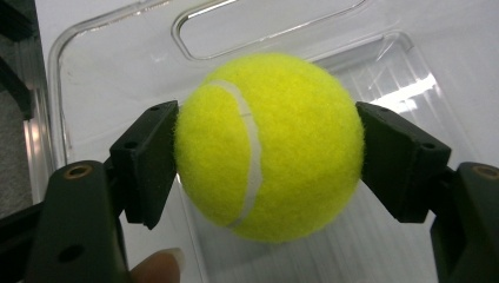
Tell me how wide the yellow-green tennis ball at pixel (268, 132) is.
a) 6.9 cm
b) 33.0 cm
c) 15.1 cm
a
